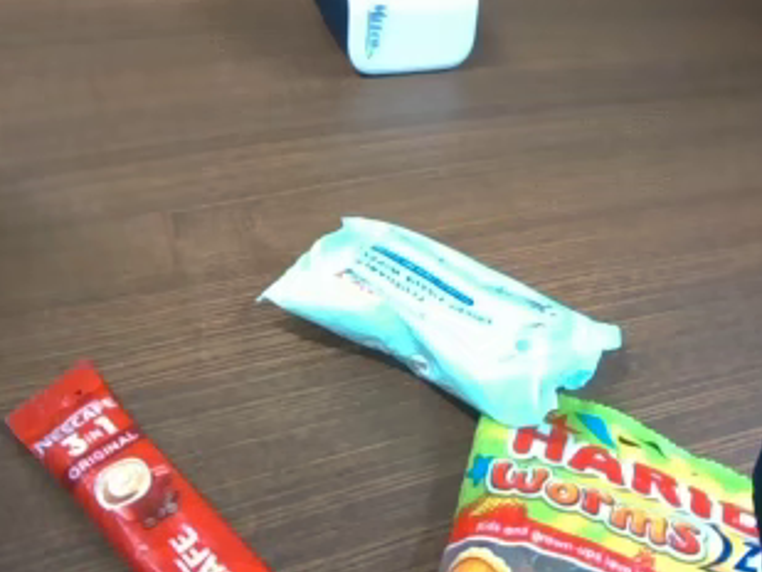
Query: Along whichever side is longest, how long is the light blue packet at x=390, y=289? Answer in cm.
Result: 12 cm
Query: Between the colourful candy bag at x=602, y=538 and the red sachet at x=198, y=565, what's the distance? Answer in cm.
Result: 12 cm
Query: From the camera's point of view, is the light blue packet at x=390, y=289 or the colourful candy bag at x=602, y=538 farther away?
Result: the light blue packet
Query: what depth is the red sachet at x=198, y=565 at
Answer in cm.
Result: 24 cm
